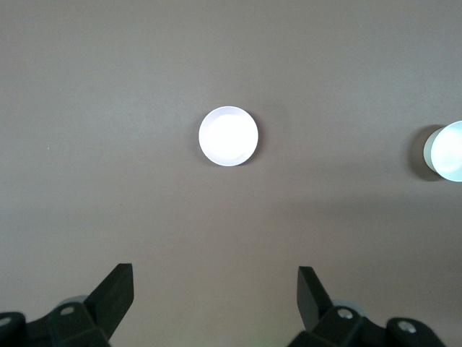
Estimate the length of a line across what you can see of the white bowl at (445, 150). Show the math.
True size ~ 9.7 cm
Edge pixels: (441, 127), (441, 177)
Apparent size = 177 - 127 = 50 px
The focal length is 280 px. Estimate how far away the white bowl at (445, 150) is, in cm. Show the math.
Depth = focal length * true size / apparent size = 280 * 9.7 / 50 = 54.3 cm
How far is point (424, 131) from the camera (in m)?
0.578
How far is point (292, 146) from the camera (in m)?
0.600
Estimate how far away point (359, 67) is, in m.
0.570
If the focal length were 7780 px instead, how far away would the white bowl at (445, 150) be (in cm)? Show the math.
Depth = focal length * true size / apparent size = 7780 * 9.7 / 50 = 1509.3 cm
